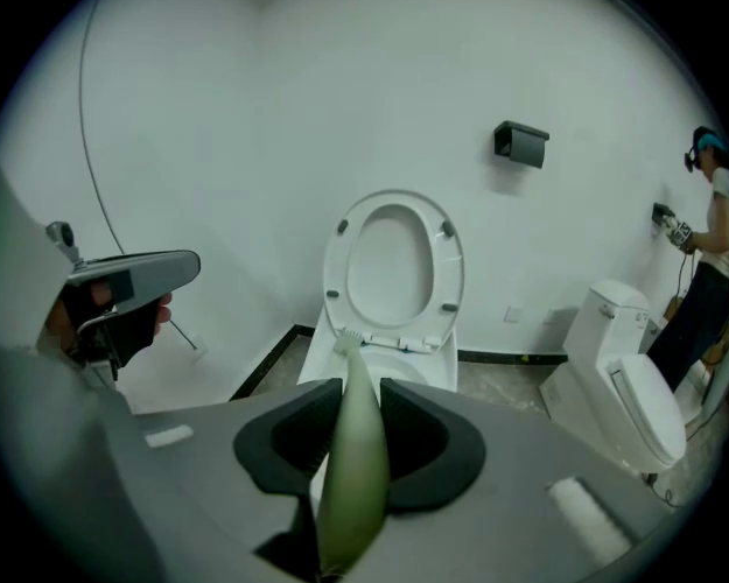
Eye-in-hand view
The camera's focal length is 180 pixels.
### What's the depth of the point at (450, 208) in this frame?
60.5 centimetres

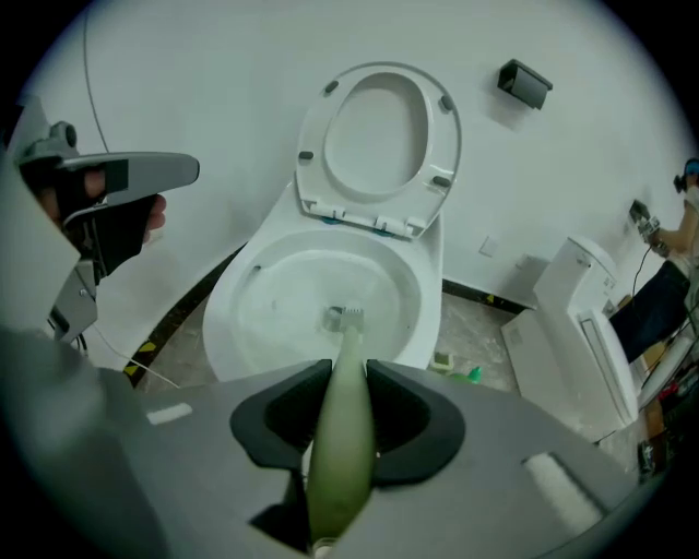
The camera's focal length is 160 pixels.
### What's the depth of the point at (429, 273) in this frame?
30.1 centimetres

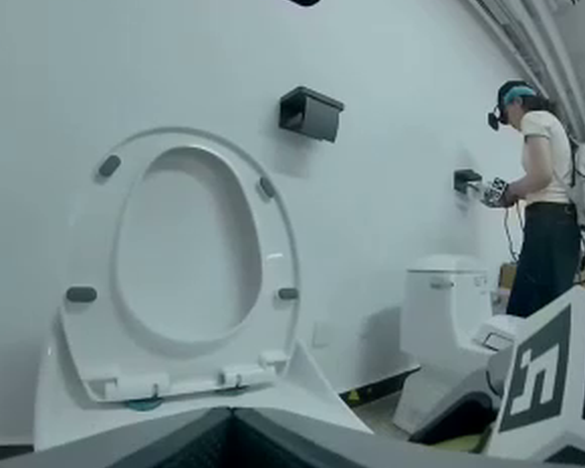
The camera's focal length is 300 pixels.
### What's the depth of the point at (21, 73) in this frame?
49.7 centimetres

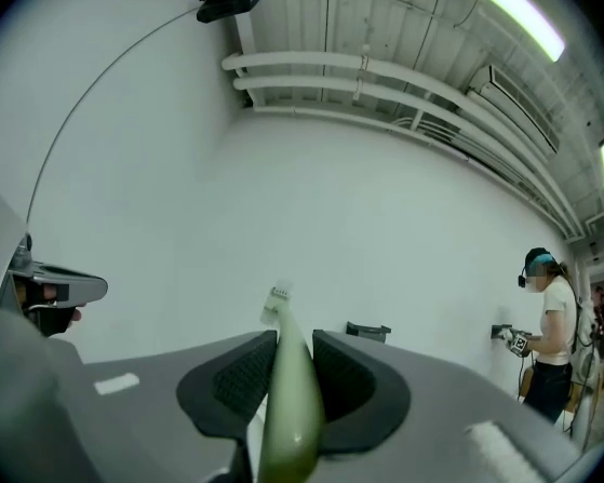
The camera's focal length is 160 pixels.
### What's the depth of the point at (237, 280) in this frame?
76.3 centimetres

